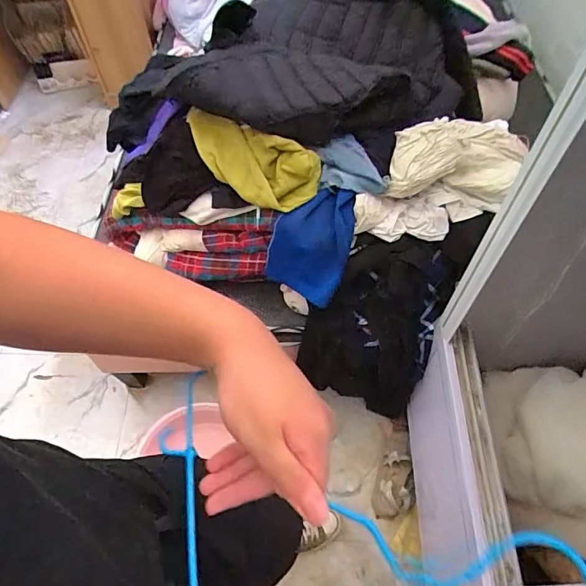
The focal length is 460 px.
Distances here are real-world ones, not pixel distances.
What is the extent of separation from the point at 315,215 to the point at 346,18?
0.475m

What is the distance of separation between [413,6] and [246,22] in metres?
0.401

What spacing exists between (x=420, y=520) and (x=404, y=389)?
1.419 feet

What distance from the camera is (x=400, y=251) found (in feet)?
3.225

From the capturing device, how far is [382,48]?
110.3 cm

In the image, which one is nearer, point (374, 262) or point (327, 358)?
point (374, 262)

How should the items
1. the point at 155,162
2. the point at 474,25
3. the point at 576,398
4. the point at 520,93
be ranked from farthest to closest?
the point at 520,93 → the point at 474,25 → the point at 155,162 → the point at 576,398

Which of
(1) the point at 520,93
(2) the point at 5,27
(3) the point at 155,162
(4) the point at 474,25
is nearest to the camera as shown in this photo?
(3) the point at 155,162

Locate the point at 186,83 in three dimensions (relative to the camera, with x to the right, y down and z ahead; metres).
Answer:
(-0.216, -0.428, 0.942)

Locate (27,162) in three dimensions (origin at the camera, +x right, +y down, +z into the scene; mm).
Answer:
(-1169, -574, 2036)

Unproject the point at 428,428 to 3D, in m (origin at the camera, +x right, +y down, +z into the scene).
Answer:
(0.408, 0.406, 1.386)

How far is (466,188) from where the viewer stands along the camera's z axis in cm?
100.8

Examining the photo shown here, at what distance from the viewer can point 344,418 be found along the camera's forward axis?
1.357 meters

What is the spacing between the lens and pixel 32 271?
350 mm

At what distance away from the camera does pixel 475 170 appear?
100.5cm

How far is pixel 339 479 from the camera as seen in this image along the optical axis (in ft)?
4.184

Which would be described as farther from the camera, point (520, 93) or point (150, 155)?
point (520, 93)

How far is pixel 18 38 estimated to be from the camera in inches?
82.04

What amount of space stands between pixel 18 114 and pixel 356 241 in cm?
196.2

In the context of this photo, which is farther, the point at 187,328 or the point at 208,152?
the point at 208,152

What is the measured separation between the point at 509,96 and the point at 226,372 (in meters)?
1.331

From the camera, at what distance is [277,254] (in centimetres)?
106.6

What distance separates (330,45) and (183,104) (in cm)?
35.7
